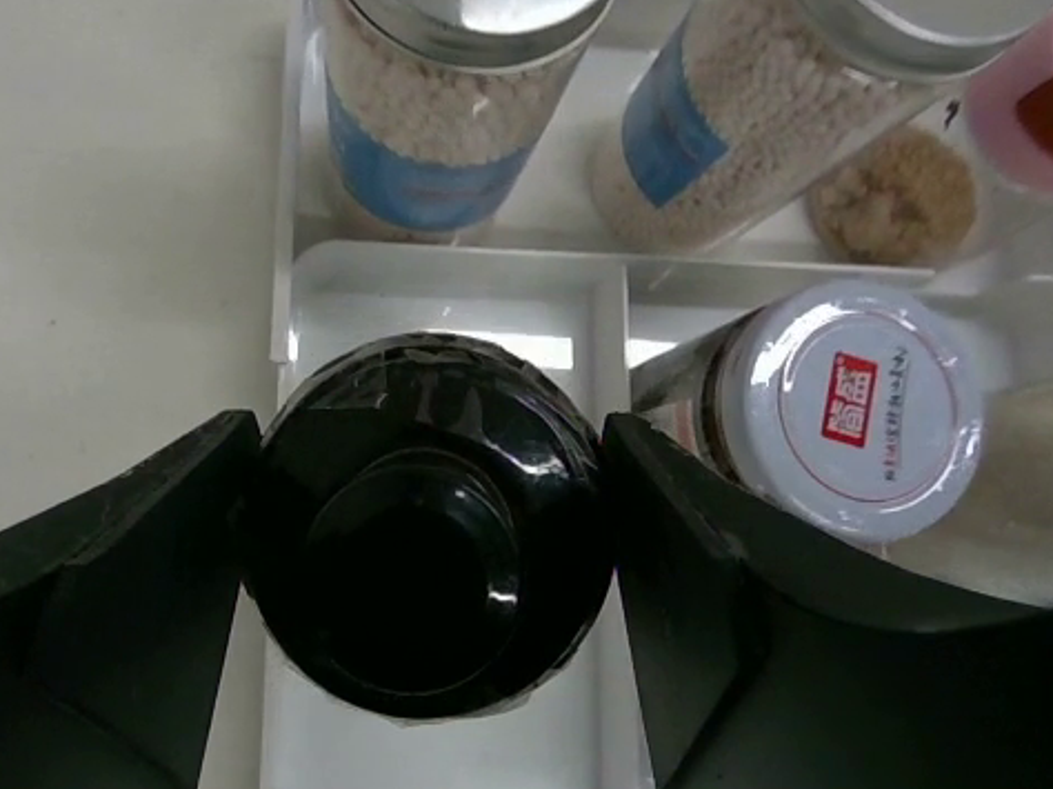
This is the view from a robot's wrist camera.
Edge to edge, the black-topped bottle located at [425, 523] spans 5.1 cm.
Measured in 3D, the distance from the tray located at [549, 778] to the black-topped bottle located at [425, 523] is 20.0 cm.
